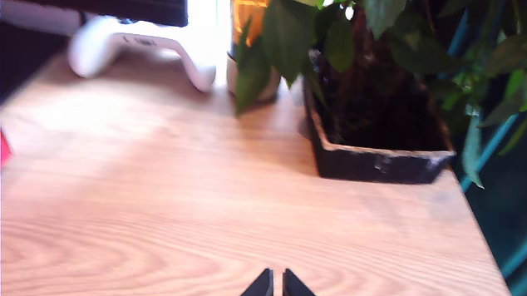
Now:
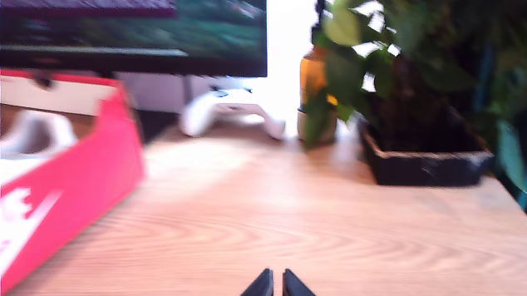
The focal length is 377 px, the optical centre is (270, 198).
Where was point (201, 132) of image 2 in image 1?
[98, 72]
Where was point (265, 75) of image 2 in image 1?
[178, 22]
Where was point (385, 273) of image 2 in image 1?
out of view
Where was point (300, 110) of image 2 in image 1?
[231, 55]
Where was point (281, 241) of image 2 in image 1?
[194, 271]
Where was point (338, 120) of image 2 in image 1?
[282, 77]
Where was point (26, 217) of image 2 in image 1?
out of view
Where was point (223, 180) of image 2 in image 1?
[123, 161]
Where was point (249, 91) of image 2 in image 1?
hidden
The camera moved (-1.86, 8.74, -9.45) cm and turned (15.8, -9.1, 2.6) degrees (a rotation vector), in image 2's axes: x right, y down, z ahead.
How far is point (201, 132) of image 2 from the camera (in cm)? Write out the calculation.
Match in image 1: (98, 72)
Lens distortion: small
With the camera's turn undone = (98, 72) rotated by (-15.8, 9.1, -2.6) degrees = (170, 190)
Disparity in y = 190 - 132 = 58 px
Pixels from centre = 190 - 198 = -8 px
Depth = (focal length · move down - pixels from centre · move ahead) / disparity = (377 · 8.74 - (-8) · (-9.45)) / 58 = (3294.98 - 75.6) / 58 = 3219.38 / 58 = 55.5 cm
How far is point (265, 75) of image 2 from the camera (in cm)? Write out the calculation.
Match in image 1: (178, 22)
Lens distortion: small
With the camera's turn undone = (178, 22) rotated by (-15.8, 9.1, -2.6) degrees = (240, 142)
Disparity in y = 142 - 75 = 67 px
Pixels from centre = 142 - 198 = -56 px
Depth = (focal length · move down - pixels from centre · move ahead) / disparity = (377 · 8.74 - (-56) · (-9.45)) / 67 = (3294.98 - 529.2) / 67 = 2765.78 / 67 = 41.3 cm
